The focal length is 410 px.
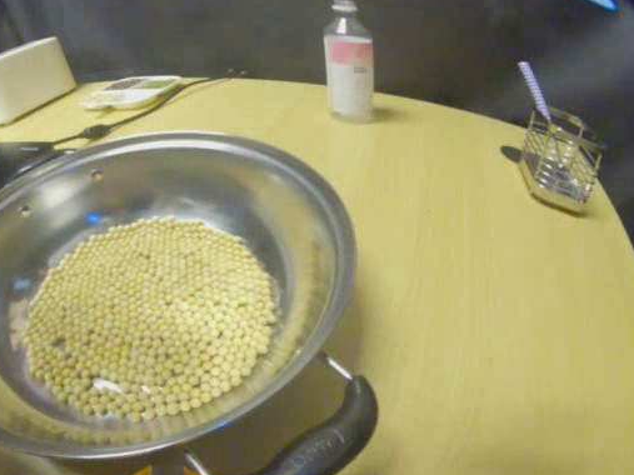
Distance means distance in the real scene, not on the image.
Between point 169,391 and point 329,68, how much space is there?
0.473 metres

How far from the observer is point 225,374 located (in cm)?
21.1

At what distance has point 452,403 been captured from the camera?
22.4 centimetres

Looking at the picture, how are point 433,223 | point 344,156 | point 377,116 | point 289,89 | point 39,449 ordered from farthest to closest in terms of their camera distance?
point 289,89 → point 377,116 → point 344,156 → point 433,223 → point 39,449

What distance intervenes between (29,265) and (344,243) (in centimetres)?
23.1

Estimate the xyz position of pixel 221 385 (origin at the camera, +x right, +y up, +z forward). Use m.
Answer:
(-0.050, -0.094, 0.205)

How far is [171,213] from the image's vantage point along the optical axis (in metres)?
0.308

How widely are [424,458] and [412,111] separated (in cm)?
53.6

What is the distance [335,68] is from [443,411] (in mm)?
447

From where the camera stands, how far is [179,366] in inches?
8.31

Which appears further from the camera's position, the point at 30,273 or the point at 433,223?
the point at 433,223

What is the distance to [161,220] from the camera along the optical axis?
305 millimetres

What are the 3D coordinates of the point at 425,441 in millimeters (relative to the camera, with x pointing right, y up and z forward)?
(74, -125, 202)

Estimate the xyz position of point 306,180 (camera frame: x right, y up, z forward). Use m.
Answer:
(-0.005, 0.042, 0.266)

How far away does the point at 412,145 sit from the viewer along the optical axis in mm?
491

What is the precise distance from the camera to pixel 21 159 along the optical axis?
0.344 meters

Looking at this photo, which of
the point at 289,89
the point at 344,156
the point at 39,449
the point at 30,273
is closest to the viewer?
the point at 39,449

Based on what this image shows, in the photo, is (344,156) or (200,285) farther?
(344,156)

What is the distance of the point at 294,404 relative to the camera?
0.696 ft

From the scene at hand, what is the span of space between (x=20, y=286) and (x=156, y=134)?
17.6 cm

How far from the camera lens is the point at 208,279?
267mm

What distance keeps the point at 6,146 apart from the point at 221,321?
38.6 cm

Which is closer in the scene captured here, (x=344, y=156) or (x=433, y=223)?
(x=433, y=223)
